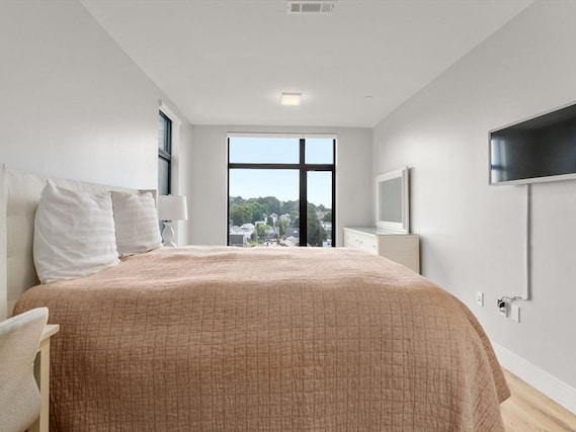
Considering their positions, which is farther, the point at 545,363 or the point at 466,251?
the point at 466,251

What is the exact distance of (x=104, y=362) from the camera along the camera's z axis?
1188 mm

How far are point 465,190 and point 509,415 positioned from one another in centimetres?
172

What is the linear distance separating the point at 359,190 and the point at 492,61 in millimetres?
3031

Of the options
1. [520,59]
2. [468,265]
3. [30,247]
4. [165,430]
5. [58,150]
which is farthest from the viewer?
[468,265]

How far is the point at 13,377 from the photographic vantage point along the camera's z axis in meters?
0.80

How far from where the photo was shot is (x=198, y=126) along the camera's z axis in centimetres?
536

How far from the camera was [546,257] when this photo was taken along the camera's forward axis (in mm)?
2187

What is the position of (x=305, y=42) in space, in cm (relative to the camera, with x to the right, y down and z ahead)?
(13, -134, 274)

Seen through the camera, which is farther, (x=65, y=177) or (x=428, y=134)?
(x=428, y=134)

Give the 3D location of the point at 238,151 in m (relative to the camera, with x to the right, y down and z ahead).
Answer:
(-0.79, -1.02, 5.58)

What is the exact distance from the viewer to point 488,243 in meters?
2.72

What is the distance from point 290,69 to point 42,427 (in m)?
3.06

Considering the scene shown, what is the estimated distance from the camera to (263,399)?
3.92 ft

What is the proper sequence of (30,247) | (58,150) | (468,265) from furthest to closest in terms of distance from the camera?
(468,265), (58,150), (30,247)

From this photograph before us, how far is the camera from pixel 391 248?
387cm

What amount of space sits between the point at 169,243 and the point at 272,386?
2604mm

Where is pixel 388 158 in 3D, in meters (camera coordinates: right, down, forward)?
(1.38, -0.80, 4.95)

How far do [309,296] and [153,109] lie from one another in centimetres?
298

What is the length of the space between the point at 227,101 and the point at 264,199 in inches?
72.2

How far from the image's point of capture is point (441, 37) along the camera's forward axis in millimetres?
2702

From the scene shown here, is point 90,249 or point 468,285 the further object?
point 468,285

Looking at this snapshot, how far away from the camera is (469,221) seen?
297 cm
